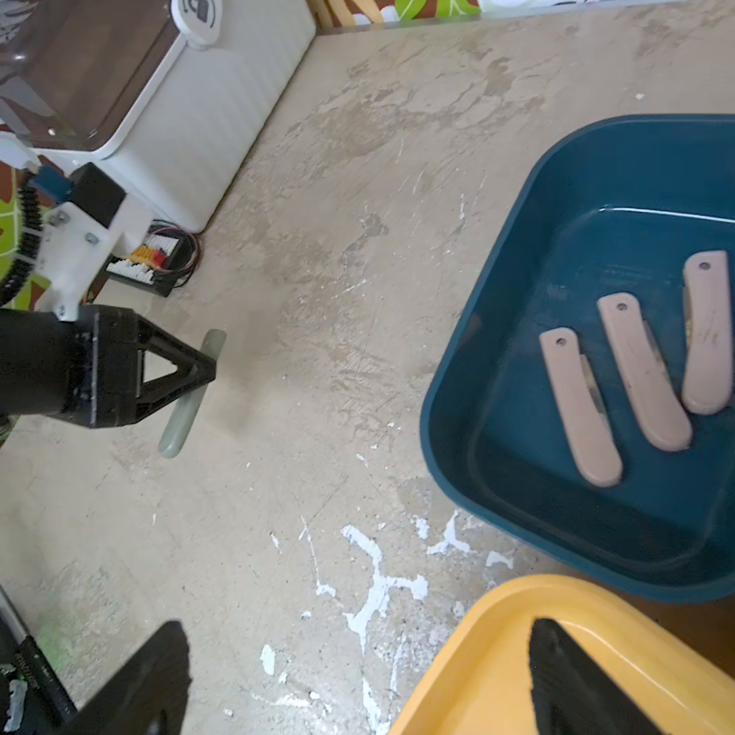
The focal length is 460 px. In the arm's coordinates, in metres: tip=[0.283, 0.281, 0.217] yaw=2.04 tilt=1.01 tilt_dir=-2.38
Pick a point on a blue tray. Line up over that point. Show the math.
Blue tray: pixel (648, 190)
Where the gripper would land: (501, 649)
Gap right in the image: about 0.132 m
Gap up in the image: about 0.251 m
Image right, in the arm's axes = (cos(yaw), sin(yaw)) = (cos(2.04), sin(2.04)) = (-0.452, 0.892)
Image up, in the arm's axes = (-sin(yaw), cos(yaw)) = (-0.892, -0.452)
Move = gap right * image right + gap up * image up = 0.132 * (-0.452, 0.892) + 0.251 * (-0.892, -0.452) = (-0.284, 0.004) m
Target = tip + move = (0.283, 0.281) + (-0.284, 0.004) = (-0.001, 0.285) m
Distance to move = sqrt((-0.284)^2 + 0.004^2) = 0.284 m
Already lined up (within 0.02 m)? 0.284 >= 0.02, so no
